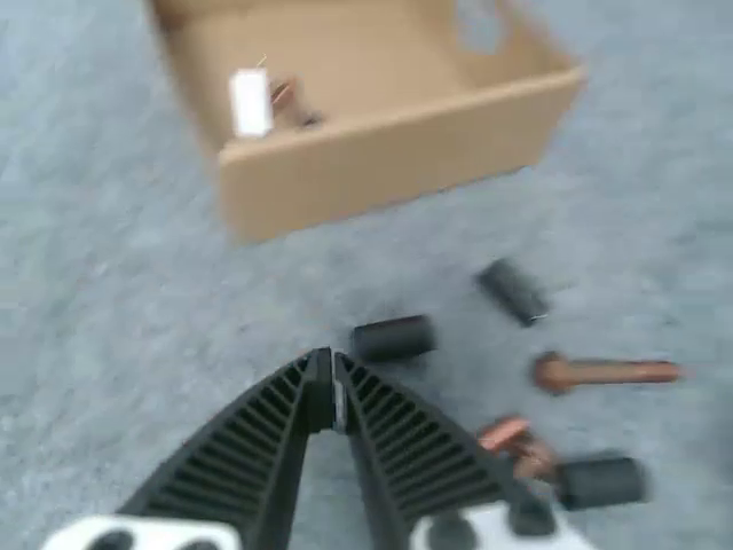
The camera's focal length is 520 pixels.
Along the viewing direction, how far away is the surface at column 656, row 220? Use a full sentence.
Seen from the camera, the surface at column 656, row 220 lies at a depth of 307 mm.
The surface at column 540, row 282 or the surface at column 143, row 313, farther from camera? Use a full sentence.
Of the surface at column 540, row 282 and the surface at column 143, row 313, the more distant from the viewpoint is the surface at column 540, row 282.
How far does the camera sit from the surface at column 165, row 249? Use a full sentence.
The image puts the surface at column 165, row 249 at a depth of 254 mm.
